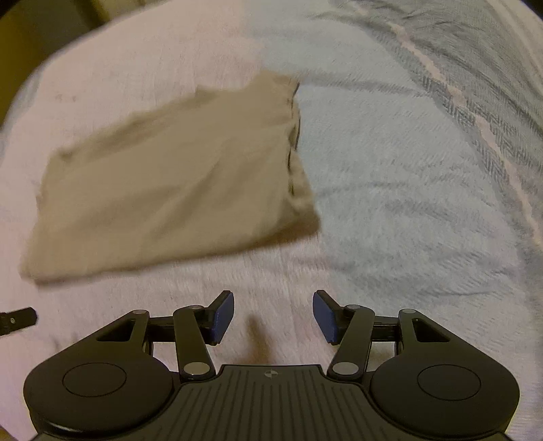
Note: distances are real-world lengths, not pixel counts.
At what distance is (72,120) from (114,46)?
342mm

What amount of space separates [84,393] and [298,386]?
0.052m

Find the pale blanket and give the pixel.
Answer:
[407,203]

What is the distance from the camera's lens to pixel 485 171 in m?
0.200

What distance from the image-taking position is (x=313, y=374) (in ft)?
0.184

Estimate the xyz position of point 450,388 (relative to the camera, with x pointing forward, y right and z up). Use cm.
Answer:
(4.0, 4.2, -3.7)

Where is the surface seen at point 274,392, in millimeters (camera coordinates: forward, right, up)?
(49, 0, -36)

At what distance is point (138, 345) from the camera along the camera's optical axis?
0.063 meters

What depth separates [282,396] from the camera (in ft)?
0.158

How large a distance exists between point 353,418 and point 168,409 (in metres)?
0.039

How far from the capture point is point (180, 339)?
0.070 m

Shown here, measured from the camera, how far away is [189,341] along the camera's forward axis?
7.0 centimetres

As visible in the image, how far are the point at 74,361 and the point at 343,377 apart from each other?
0.240ft

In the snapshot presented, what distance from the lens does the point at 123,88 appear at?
34.3cm

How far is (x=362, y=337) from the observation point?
0.236 ft
